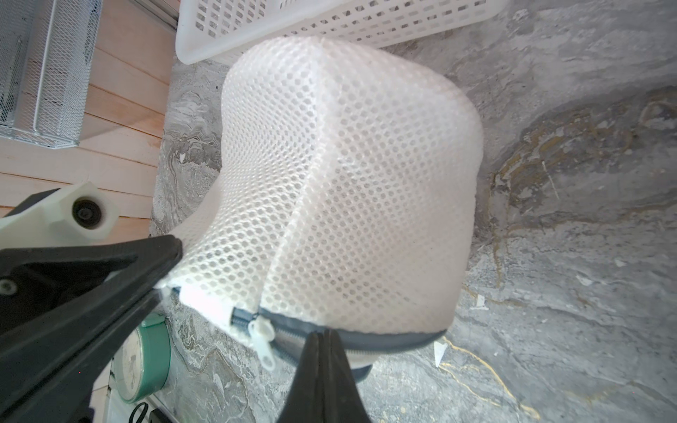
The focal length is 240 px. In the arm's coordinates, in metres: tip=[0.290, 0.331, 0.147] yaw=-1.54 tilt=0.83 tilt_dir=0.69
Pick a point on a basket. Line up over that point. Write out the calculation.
Basket: at (386, 18)
Where the gripper would land: (412, 294)
Error right in the picture ≈ 0.004 m
Error up in the picture ≈ 0.209 m
Picture right, in the arm's axes = (cos(yaw), sin(yaw)) = (cos(-1.54), sin(-1.54)) = (0.031, -1.000)
Picture up, in the arm's axes = (-sin(yaw), cos(yaw)) = (1.000, 0.031)
Move = error right × picture right + error up × picture up = 0.004 × (0.031, -1.000) + 0.209 × (1.000, 0.031) = (0.209, 0.002) m
Target = tip + move = (0.290, 0.331) + (0.209, 0.002) = (0.499, 0.333) m
Distance to move = √(0.209² + 0.002²) = 0.209 m
Already lined up (within 0.02 m)? 0.209 ≥ 0.02, so no
